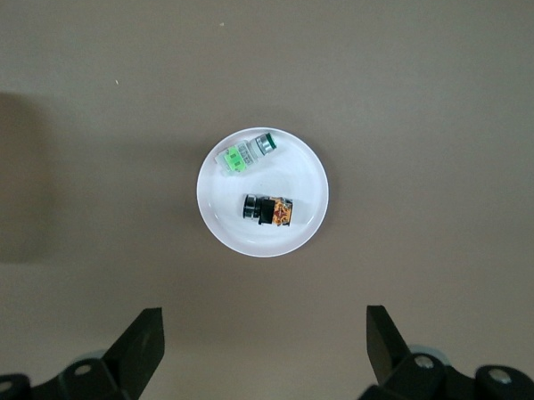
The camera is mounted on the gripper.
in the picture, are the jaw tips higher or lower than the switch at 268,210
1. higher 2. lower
2.
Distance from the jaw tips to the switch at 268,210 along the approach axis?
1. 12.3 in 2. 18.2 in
1.
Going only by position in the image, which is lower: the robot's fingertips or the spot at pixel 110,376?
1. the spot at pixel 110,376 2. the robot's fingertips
1.
